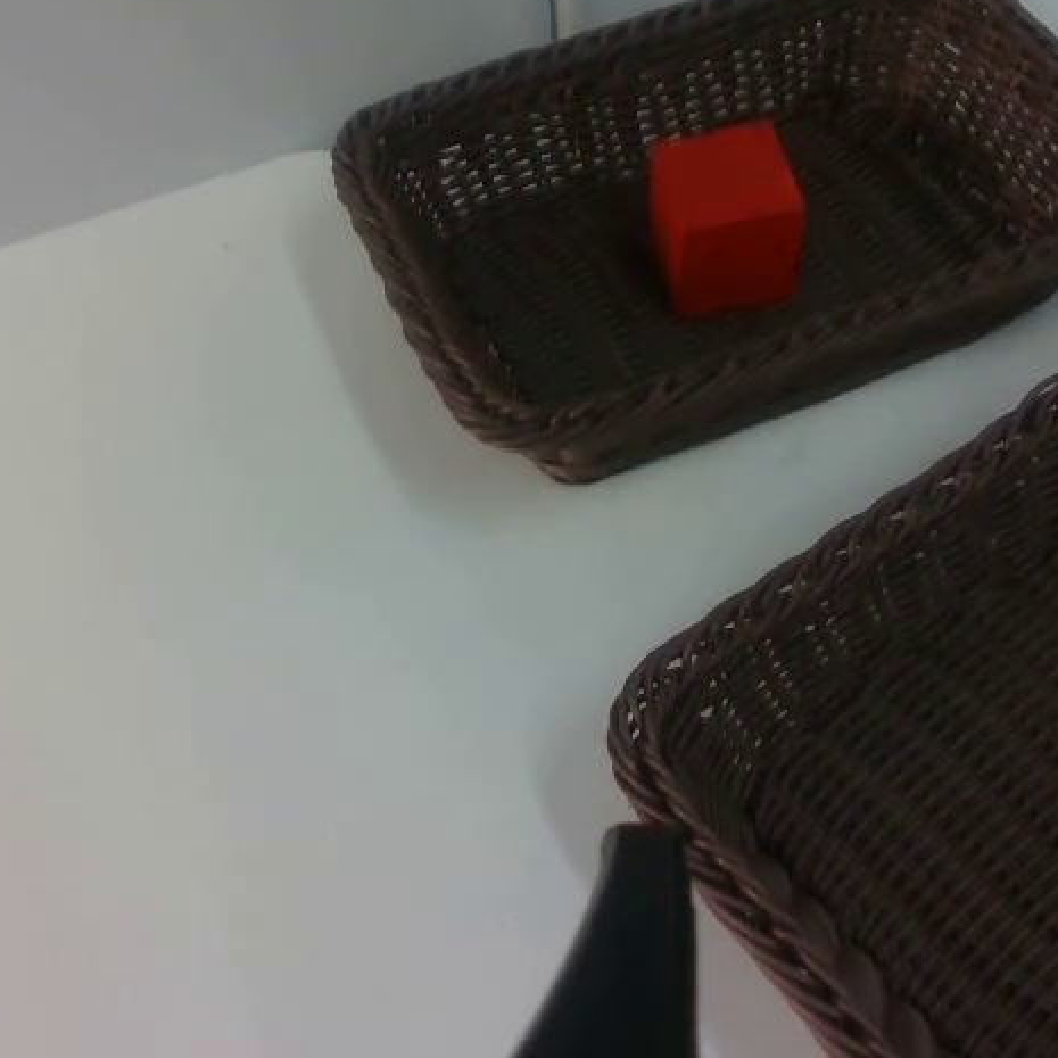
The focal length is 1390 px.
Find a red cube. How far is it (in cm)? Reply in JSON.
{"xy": [729, 210], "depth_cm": 52.6}
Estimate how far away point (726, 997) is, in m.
0.434
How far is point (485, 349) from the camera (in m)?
0.559
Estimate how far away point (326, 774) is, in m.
0.481
